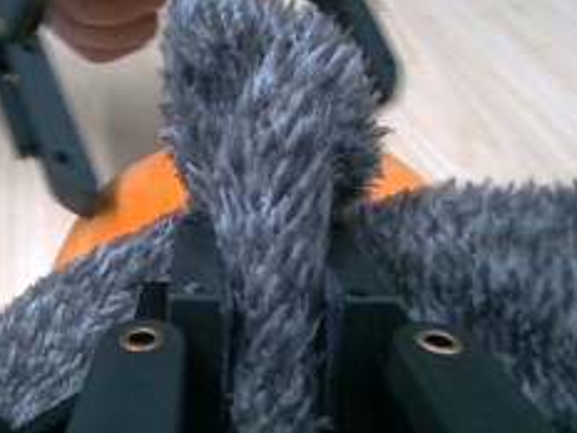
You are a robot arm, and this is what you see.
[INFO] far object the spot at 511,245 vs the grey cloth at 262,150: the spot at 511,245
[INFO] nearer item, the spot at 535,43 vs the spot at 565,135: the spot at 565,135
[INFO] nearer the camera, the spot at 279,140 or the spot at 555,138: the spot at 279,140
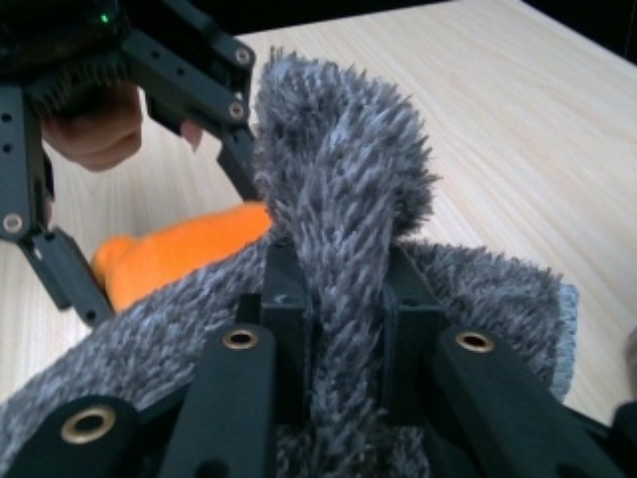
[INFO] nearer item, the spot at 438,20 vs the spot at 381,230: the spot at 381,230
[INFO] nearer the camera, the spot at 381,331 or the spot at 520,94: the spot at 381,331
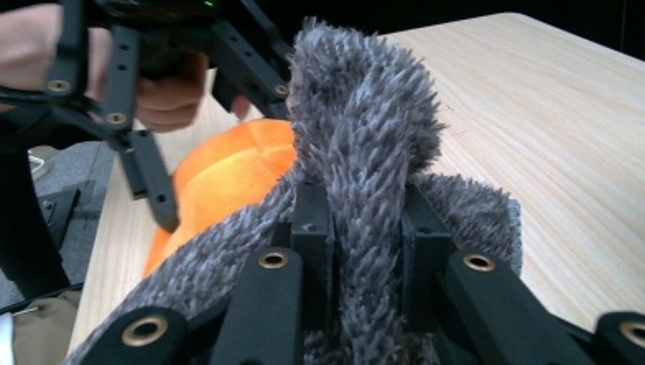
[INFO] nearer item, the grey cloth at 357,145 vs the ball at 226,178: the grey cloth
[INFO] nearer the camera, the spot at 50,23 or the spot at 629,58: the spot at 50,23
